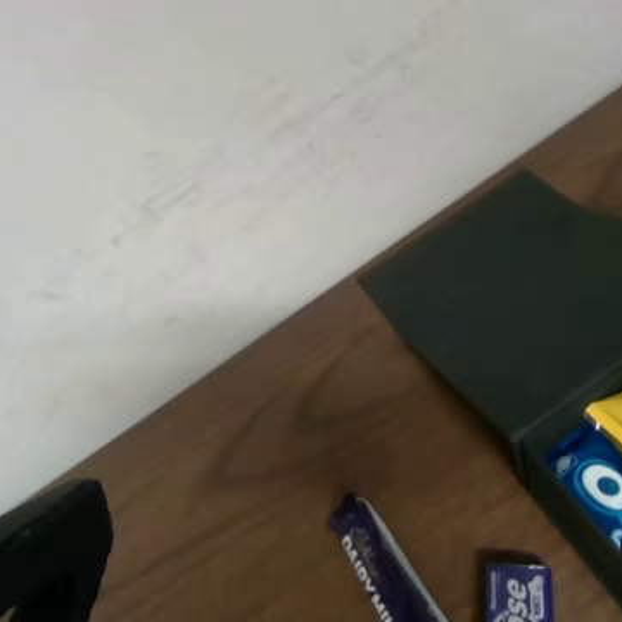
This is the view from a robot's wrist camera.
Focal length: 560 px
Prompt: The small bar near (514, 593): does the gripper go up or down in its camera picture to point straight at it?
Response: down

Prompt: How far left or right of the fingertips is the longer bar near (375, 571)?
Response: right: 0.4 inches

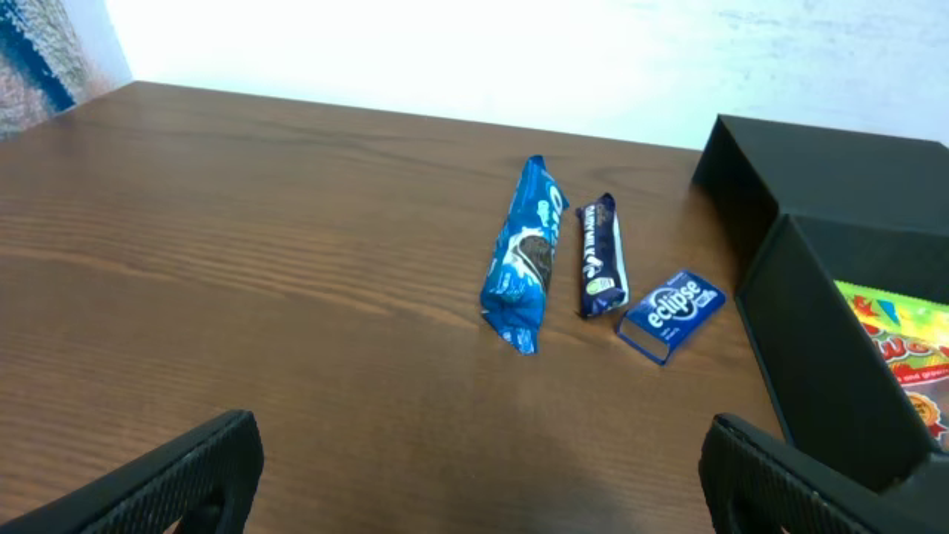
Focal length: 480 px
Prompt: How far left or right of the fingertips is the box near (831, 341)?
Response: right: 7.4 inches

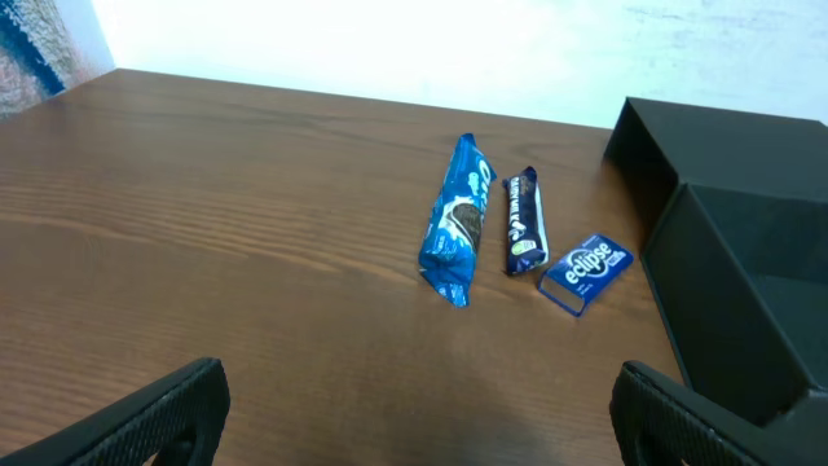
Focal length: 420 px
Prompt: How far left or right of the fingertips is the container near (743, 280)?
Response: right: 7.4 inches

